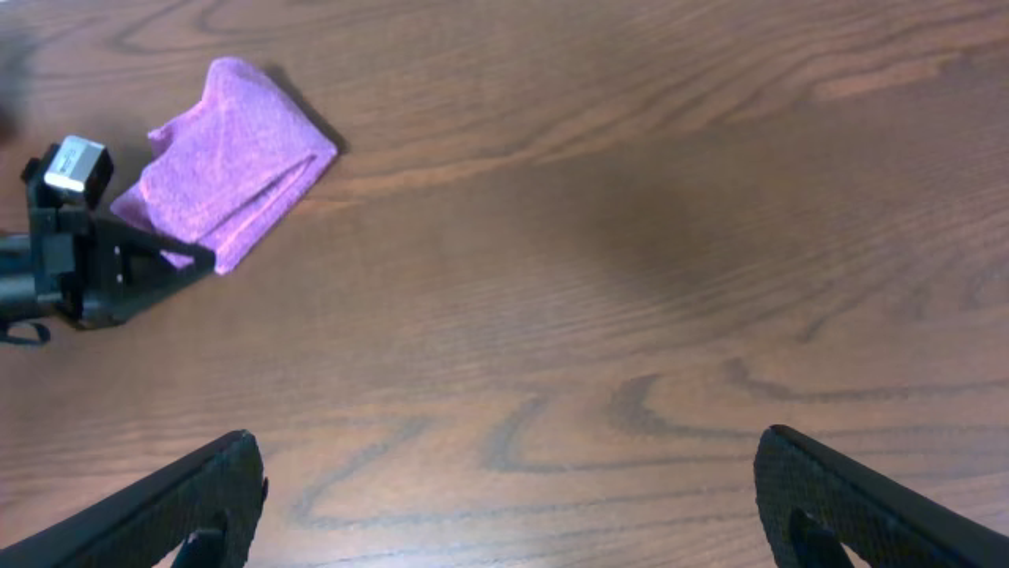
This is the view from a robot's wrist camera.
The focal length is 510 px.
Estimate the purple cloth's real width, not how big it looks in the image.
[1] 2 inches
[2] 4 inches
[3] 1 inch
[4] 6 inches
4
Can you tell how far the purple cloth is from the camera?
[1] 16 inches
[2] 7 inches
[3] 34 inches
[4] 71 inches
1
